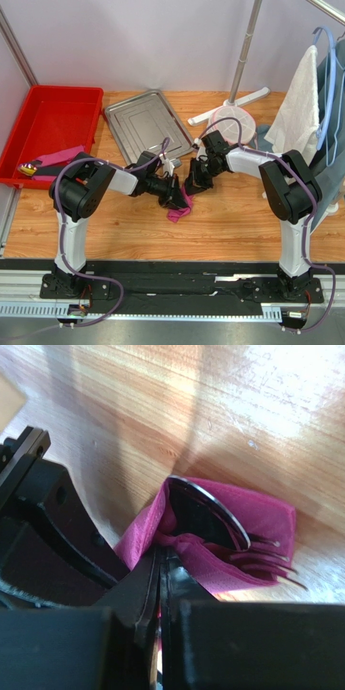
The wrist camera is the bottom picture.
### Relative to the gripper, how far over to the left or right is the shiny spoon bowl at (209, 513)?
1.9 cm right

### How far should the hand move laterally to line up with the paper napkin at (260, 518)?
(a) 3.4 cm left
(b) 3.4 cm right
b

